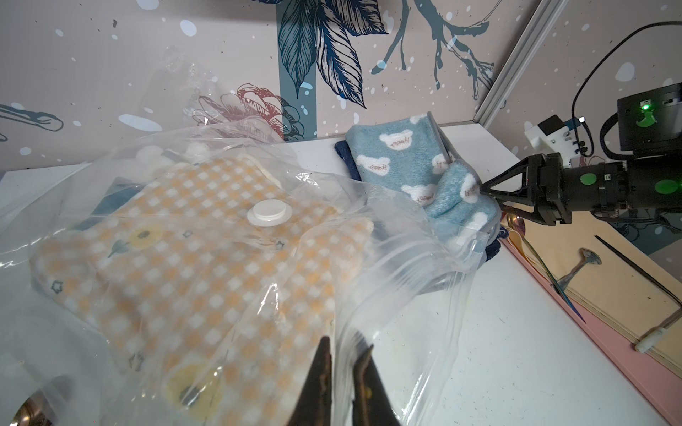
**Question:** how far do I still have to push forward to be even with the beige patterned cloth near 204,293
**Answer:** approx. 0.127m

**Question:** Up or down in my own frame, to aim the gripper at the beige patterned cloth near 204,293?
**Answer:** down

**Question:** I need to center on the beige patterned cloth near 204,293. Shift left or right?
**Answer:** left

